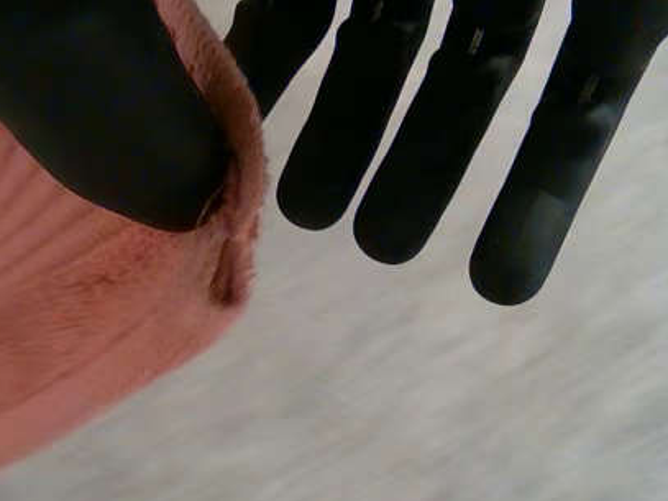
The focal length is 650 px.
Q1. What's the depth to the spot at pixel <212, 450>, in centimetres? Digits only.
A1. 32.3

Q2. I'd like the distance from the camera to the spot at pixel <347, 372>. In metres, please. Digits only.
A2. 0.333

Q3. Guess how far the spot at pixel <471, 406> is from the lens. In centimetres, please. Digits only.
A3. 33.8

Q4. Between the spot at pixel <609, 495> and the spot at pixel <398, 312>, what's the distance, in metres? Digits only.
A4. 0.150

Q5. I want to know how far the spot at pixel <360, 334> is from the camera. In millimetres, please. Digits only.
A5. 335

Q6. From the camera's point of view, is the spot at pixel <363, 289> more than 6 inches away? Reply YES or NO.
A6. YES.

